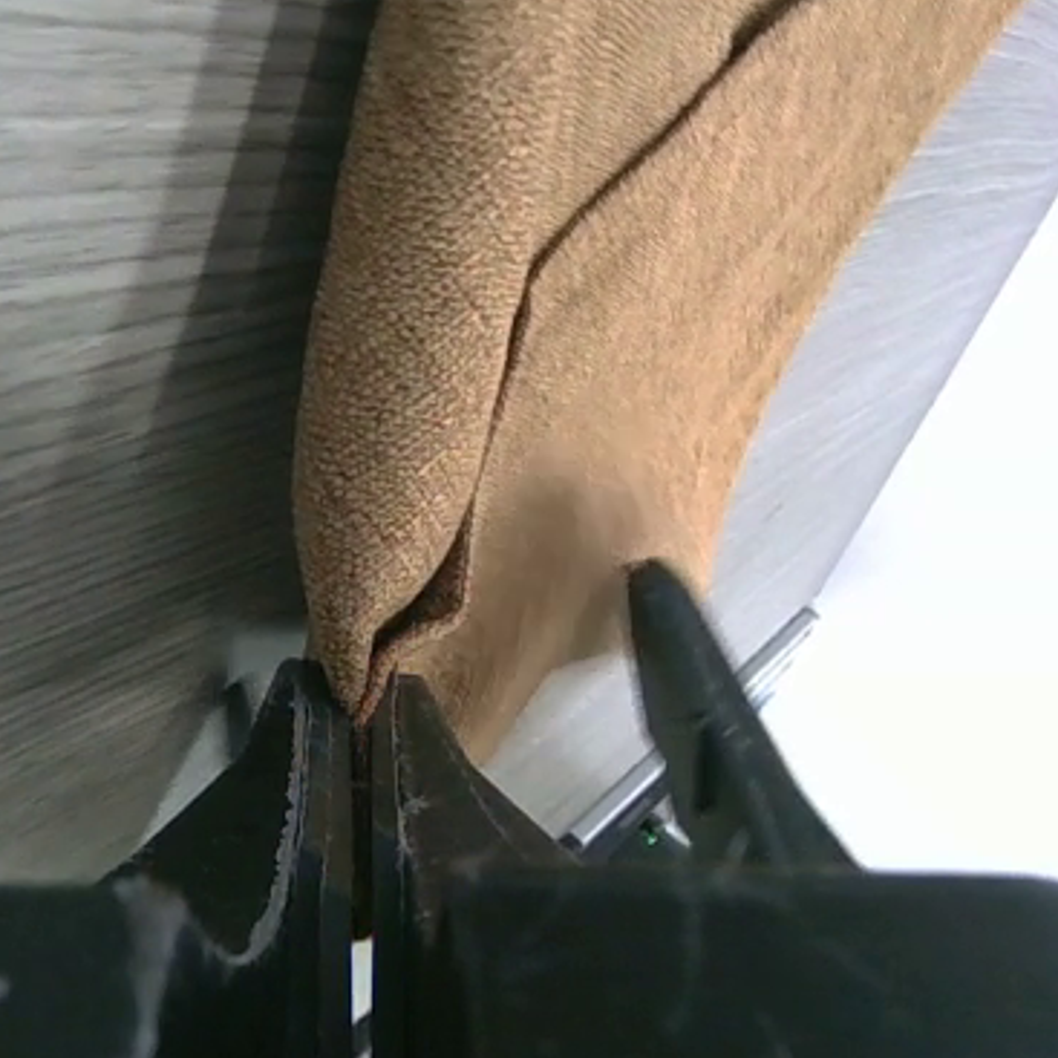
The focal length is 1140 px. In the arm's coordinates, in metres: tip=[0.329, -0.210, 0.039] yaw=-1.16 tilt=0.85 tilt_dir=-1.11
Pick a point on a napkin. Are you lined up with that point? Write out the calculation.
Napkin: pixel (609, 275)
Spot straight below the gripper: (210, 572)
Gap right in the picture ≈ 0.078 m
Gap up in the picture ≈ 0.016 m
Picture right, in the arm's axes = (cos(yaw), sin(yaw)) = (cos(-1.16), sin(-1.16)) = (0.399, -0.917)
Picture up, in the arm's axes = (-sin(yaw), cos(yaw)) = (0.917, 0.399)
Move = gap right * picture right + gap up * picture up = 0.078 * (0.399, -0.917) + 0.016 * (0.917, 0.399) = (0.046, -0.065) m
Goal = tip + move = (0.329, -0.210) + (0.046, -0.065) = (0.375, -0.275) m
Distance to move = sqrt(0.046^2 + (-0.065)^2) = 0.080 m
Lined up (within 0.02 m)? 0.080 >= 0.02, so no
